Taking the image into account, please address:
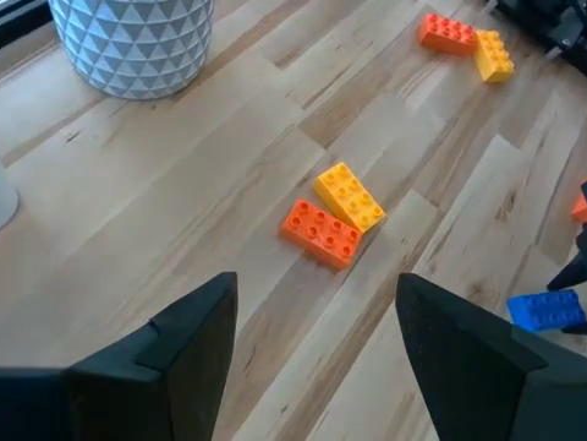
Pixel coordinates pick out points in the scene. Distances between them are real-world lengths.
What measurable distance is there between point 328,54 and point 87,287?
33.7 centimetres

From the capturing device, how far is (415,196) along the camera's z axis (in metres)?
0.396

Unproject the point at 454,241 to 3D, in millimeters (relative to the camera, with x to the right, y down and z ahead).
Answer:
(156, 21, 387)

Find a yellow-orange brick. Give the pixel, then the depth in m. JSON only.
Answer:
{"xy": [349, 197], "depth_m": 0.351}

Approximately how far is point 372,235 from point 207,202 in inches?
5.96

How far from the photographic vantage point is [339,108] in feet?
1.360

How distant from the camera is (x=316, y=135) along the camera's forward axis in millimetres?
394

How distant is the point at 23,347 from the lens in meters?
0.262

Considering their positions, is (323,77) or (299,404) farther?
(323,77)

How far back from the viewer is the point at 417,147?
0.421m

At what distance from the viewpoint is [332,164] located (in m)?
0.385

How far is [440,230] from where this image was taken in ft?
1.273

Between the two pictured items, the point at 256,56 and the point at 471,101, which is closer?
the point at 256,56

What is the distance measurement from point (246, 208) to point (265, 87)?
0.136m

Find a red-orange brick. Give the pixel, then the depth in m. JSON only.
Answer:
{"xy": [322, 233], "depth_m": 0.332}

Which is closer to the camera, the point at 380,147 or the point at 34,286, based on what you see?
the point at 34,286

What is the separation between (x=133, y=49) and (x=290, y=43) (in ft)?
0.621

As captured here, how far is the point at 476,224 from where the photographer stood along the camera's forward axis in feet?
1.319

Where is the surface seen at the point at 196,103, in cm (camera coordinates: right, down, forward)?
(-9.2, -11.0, 37.2)
